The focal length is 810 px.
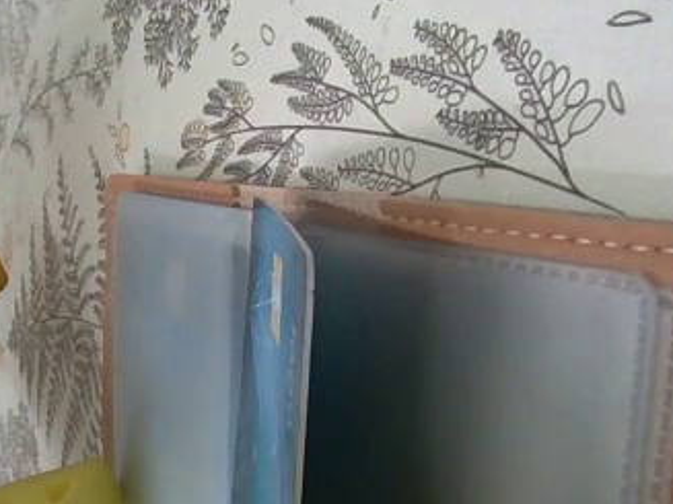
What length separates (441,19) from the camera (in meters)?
0.108

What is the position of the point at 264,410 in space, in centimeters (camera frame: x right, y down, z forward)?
(-1.1, 2.4, 12.1)

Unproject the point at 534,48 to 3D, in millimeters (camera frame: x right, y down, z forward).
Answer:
(23, -24, 95)

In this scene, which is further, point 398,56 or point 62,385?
point 62,385

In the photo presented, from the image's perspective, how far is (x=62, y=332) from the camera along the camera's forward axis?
0.242 metres

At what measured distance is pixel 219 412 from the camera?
15.0cm

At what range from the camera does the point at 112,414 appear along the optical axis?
0.649 ft

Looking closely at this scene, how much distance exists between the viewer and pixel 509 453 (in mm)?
92

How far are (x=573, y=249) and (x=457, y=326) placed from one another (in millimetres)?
20

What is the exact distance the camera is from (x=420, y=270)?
106 millimetres

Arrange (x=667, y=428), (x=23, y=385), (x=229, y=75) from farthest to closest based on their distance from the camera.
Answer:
(x=23, y=385) → (x=229, y=75) → (x=667, y=428)

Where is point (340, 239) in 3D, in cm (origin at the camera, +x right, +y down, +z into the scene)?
(0.0, -0.2, 12.0)

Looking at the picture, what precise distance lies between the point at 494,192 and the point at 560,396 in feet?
0.088

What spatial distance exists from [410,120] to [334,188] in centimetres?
2.0

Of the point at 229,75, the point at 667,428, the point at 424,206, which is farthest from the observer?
the point at 229,75

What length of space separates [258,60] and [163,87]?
0.045 metres

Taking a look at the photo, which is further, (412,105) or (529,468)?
(412,105)

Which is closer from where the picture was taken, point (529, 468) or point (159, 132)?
point (529, 468)

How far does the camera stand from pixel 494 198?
10.0 cm

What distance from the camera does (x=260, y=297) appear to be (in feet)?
0.417

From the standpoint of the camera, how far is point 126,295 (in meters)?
0.193

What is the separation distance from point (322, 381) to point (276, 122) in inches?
1.87

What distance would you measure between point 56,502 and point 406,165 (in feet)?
0.325
